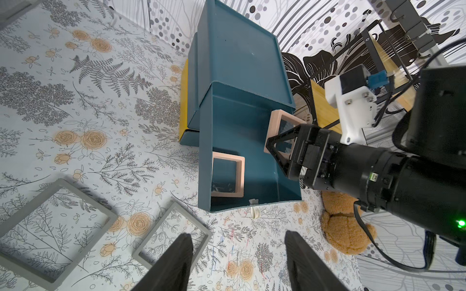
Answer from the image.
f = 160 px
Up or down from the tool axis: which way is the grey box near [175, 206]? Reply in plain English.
Go down.
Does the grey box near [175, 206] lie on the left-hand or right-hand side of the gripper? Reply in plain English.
Looks like left.
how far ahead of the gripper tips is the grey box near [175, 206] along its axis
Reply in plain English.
19.2 cm along the approach axis.
